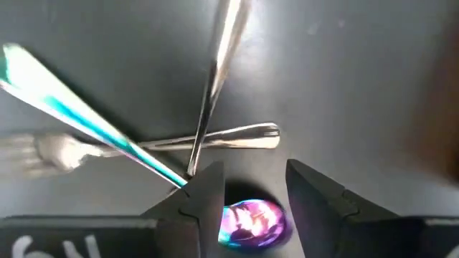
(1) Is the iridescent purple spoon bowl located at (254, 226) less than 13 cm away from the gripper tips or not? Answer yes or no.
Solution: Yes
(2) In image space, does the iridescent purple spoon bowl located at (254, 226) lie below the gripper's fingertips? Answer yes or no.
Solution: Yes
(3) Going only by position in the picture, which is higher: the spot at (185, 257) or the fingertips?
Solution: The fingertips
